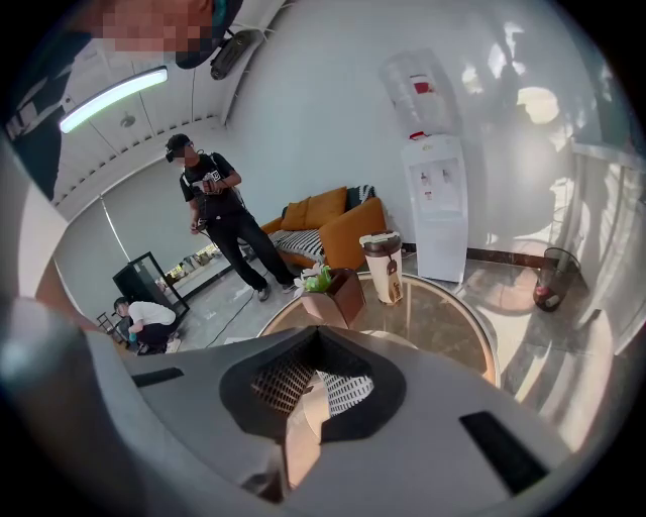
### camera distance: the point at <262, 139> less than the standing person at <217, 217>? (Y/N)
N.

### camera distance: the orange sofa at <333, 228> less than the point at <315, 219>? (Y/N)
Y.

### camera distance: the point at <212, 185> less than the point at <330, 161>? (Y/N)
Y.

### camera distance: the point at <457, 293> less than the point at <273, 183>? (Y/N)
Y.

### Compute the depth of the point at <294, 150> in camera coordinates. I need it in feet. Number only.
5.0

